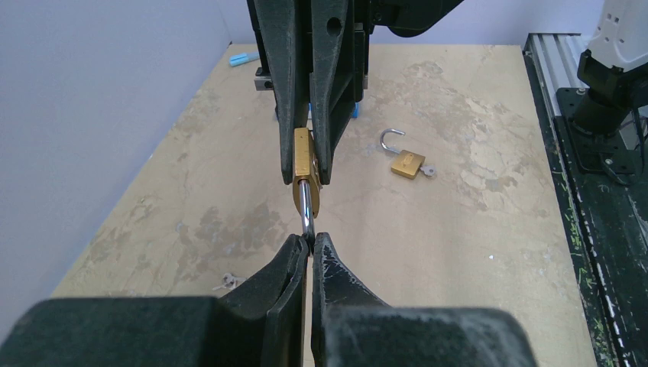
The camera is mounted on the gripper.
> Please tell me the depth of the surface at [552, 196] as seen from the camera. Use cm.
47.7
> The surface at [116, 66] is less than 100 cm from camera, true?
Yes.
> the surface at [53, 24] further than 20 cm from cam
Yes.
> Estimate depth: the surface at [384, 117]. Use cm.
62.1
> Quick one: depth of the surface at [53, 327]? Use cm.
3.2
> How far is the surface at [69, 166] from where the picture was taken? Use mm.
491
